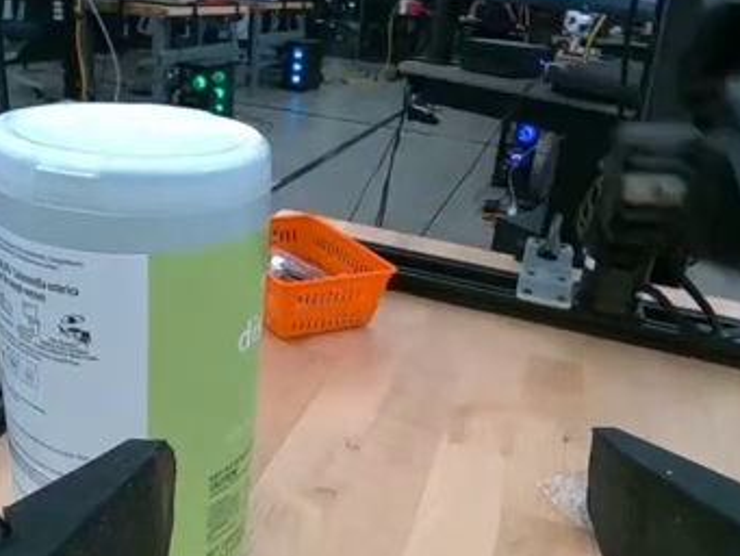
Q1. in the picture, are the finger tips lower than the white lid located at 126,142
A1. Yes.

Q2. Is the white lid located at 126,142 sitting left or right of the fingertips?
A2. The white lid located at 126,142 is positioned to the gripper's left.

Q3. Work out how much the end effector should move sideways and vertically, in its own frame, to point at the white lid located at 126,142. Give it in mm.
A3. The alignment correction needed for the white lid located at 126,142 in gripper coordinates is 75 millimeters to the left and 33 millimeters up.

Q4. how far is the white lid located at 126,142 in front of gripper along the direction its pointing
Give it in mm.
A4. The remaining forward travel before the fingers are even with the white lid located at 126,142 is 153 millimeters.

